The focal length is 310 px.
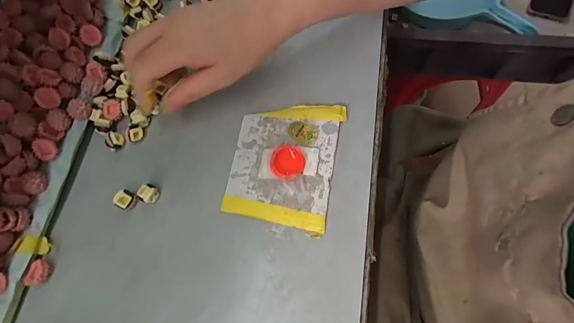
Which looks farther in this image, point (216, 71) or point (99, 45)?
point (99, 45)

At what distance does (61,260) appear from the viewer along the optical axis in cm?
27.0

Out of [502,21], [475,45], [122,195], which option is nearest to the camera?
[122,195]

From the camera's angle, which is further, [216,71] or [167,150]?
[167,150]

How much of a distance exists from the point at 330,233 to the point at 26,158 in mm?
273

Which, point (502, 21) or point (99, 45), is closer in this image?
point (99, 45)

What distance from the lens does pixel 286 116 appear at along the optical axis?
285 millimetres

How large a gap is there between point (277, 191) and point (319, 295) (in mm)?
90

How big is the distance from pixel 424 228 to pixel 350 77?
16.3 centimetres

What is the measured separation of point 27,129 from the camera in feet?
0.889

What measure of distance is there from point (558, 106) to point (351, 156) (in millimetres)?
140

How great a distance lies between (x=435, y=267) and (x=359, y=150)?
5.03 inches

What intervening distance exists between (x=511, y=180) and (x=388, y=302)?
7.22 inches

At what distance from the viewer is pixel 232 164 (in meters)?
0.279

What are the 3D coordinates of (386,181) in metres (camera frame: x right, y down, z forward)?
(0.126, 0.025, 0.392)

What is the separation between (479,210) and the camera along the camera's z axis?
252 mm

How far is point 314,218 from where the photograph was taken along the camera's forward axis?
25.7 cm

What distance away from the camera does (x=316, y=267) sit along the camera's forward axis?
250mm

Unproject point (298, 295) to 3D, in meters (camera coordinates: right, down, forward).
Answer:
(0.009, 0.107, 0.244)

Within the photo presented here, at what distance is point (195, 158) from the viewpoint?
0.281 meters

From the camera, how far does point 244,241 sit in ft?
0.853

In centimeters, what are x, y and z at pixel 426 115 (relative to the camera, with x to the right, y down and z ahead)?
(19.0, -6.3, 42.0)

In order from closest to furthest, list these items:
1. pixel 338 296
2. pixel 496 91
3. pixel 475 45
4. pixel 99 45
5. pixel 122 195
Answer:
pixel 338 296 < pixel 122 195 < pixel 99 45 < pixel 475 45 < pixel 496 91
